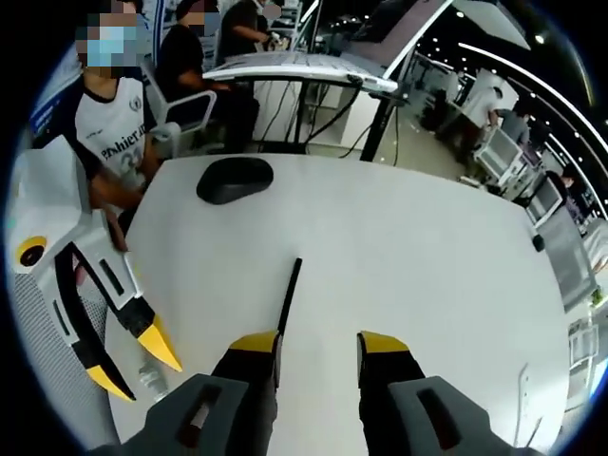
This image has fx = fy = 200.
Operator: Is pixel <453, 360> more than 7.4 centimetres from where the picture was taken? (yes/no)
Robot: yes
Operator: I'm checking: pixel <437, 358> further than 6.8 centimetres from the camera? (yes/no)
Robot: yes
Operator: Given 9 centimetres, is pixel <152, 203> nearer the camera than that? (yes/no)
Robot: no
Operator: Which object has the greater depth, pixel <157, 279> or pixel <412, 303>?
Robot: pixel <412, 303>
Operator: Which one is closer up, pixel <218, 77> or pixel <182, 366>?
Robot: pixel <182, 366>
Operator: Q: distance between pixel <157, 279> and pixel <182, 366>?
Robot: 9.3 centimetres
